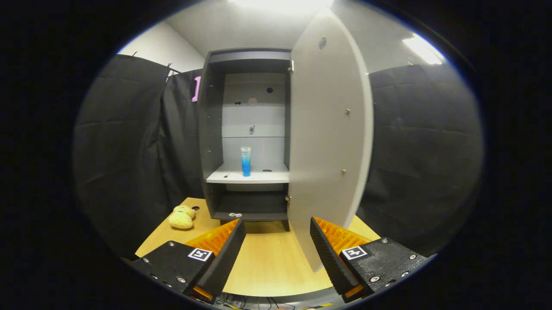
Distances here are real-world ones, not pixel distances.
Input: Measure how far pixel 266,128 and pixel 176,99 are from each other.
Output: About 88.3 cm
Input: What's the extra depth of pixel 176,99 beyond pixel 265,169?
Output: About 17.4 cm
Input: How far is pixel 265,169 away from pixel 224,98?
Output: About 50.2 cm
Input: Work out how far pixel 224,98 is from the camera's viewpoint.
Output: About 67.3 cm
